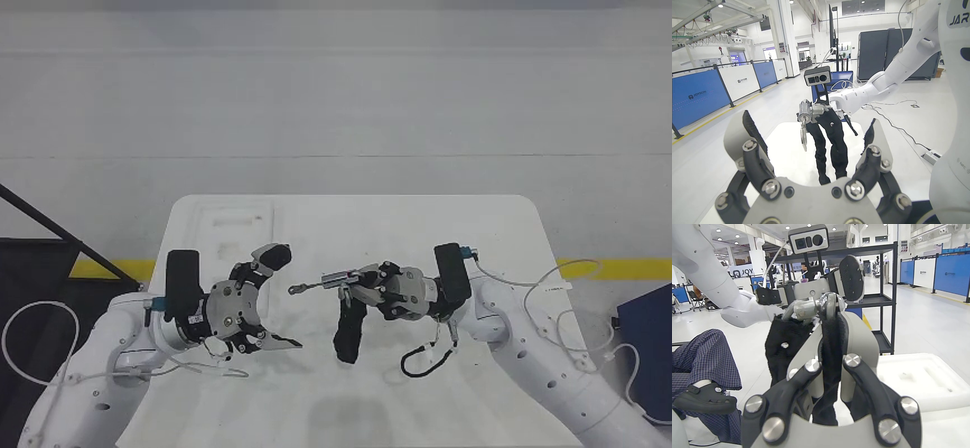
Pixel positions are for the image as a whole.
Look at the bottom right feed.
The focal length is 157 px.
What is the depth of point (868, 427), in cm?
6.2
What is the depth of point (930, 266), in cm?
422.5
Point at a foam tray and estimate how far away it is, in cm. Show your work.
Position in the image: (927, 375)
Endpoints: (892, 355), (960, 407)
Size in the image = √((960 - 892)² + (407 - 355)²) = 86 px
True size ≈ 25.0 cm
Distance from the camera = focal length · true size / size in the image = 157 · 25.0 / 86 = 45.6 cm
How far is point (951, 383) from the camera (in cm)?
42.9
